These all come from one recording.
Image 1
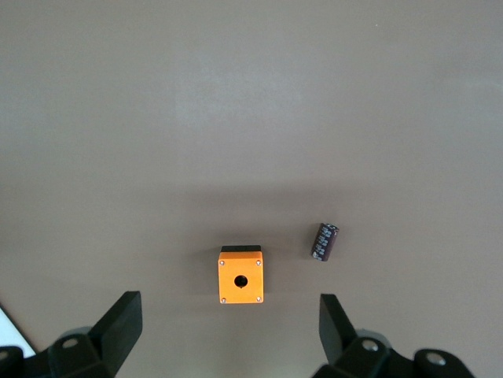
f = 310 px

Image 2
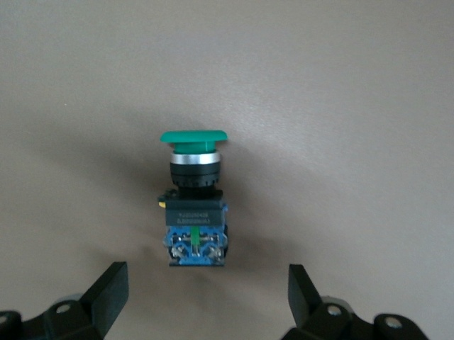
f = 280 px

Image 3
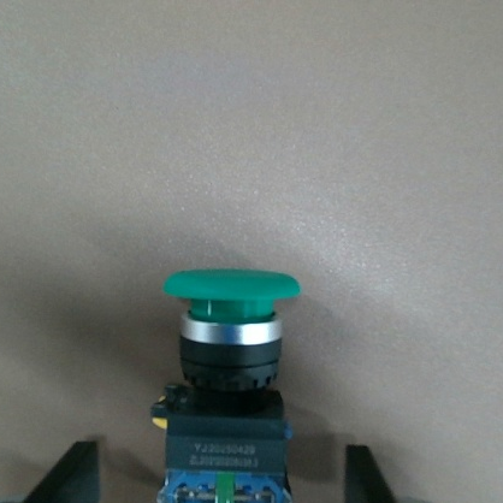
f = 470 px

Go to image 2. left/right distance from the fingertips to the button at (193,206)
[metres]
Should be 0.009 m left.

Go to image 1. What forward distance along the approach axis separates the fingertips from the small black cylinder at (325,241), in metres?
That'd be 0.357 m.

